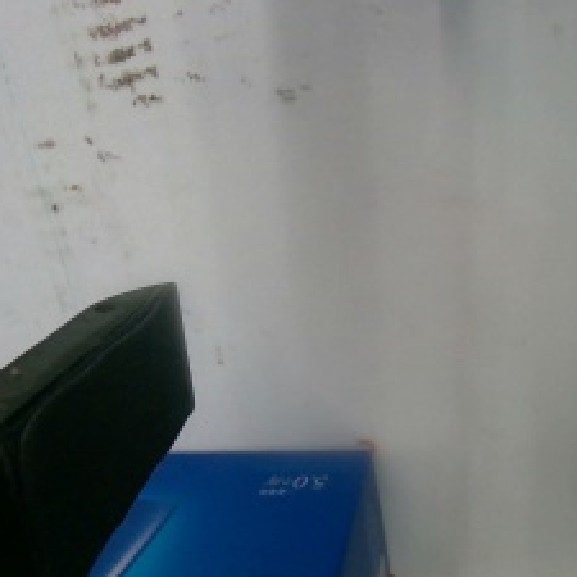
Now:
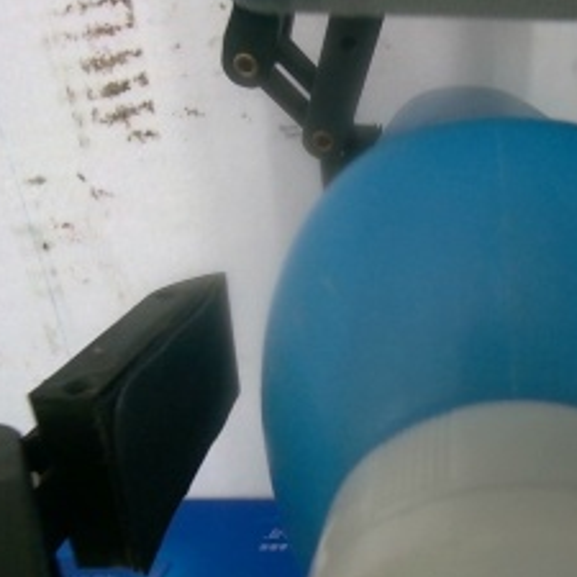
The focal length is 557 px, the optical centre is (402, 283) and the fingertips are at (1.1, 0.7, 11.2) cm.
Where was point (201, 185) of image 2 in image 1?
[202, 148]
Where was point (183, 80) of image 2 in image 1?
[185, 46]
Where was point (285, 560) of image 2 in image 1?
[283, 504]
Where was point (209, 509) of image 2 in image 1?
[201, 461]
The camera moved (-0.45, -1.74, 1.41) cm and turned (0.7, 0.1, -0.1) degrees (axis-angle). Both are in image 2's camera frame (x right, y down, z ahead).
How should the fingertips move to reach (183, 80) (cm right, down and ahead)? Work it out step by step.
Match in image 1: (185, 46)
Lens distortion: small
With the camera's turn undone = (185, 46) rotated by (-0.7, -0.1, 0.1) degrees = (185, 53)
Parallax in y = 53 - 80 = -27 px
Pixels from centre = 53 - 283 = -230 px
Depth = (focal length * move down - pixels from centre * move ahead) / parallax = (557 * (-1.74) - (-230) * 1.41) / (-27) = (-969.18 - (-324.3)) / (-27) = -644.88 / (-27) = 23.9 cm
Right of the camera = (x - centre x) * depth / focal length = (183 - 402) * 23.9 / 557 = -9.4 cm
Down from the camera = (y - centre y) * depth / focal length = (80 - 283) * 23.9 / 557 = -8.7 cm
From the fingertips = (right, down, depth) - fingertips = (-9.4, -8.7, 23.9) - (1.1, 0.7, 11.2) = (-10.5, -9.4, 12.7) cm
Between the fingers? no
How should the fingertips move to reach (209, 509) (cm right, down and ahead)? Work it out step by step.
Match in image 1: (201, 461)
Lens distortion: small
With the camera's turn undone = (201, 461) rotated by (-0.7, -0.1, 0.1) degrees = (199, 468)
Parallax in y = 468 - 509 = -41 px
Pixels from centre = 468 - 283 = 185 px
Depth = (focal length * move down - pixels from centre * move ahead) / parallax = (557 * (-1.74) - 185 * 1.41) / (-41) = (-969.18 - 260.85) / (-41) = -1230.03 / (-41) = 30.0 cm
Right of the camera = (x - centre x) * depth / focal length = (209 - 402) * 30.0 / 557 = -10.4 cm
Down from the camera = (y - centre y) * depth / focal length = (509 - 283) * 30.0 / 557 = 12.2 cm
From the fingertips = (right, down, depth) - fingertips = (-10.4, 12.2, 30.0) - (1.1, 0.7, 11.2) = (-11.5, 11.5, 18.8) cm
Between the fingers? no
